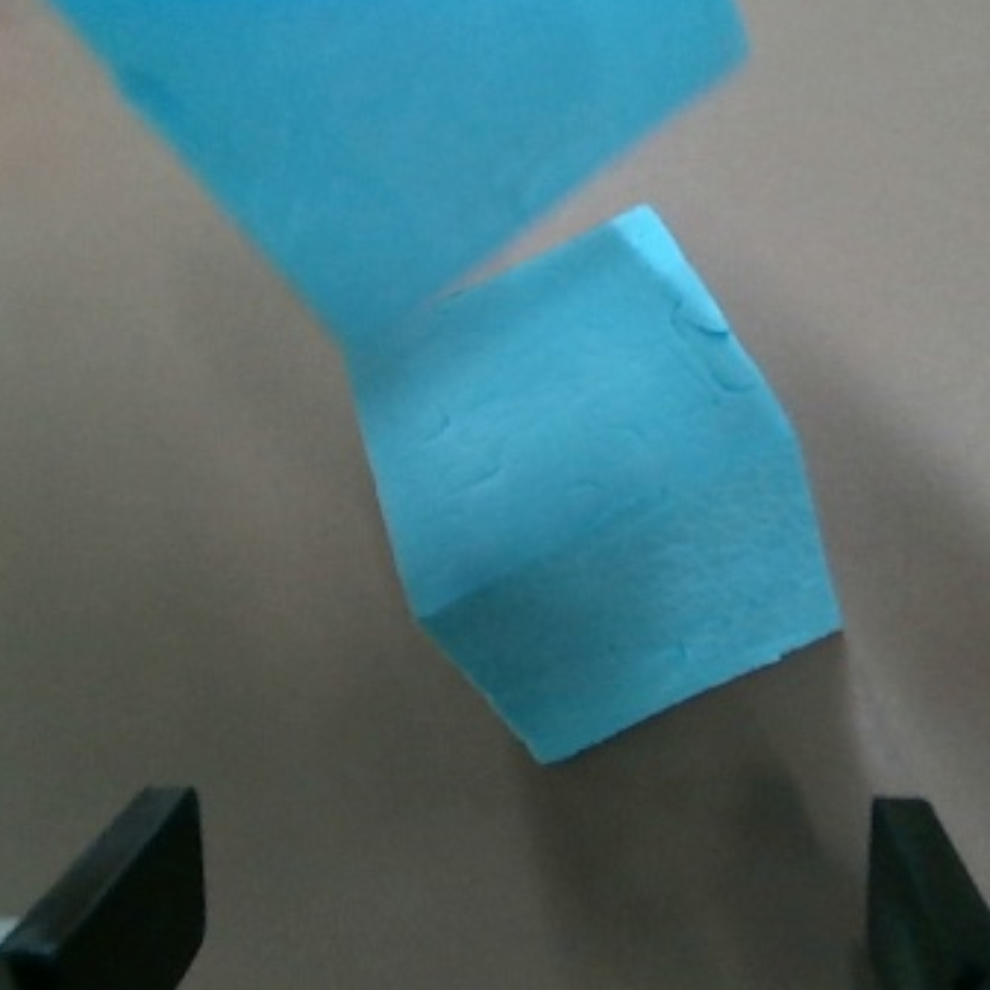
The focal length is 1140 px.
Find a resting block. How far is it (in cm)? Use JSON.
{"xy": [600, 495], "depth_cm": 16.5}
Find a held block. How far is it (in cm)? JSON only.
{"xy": [321, 24], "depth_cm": 14.0}
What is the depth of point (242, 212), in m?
0.153
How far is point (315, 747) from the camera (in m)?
0.221
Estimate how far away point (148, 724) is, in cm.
23.6
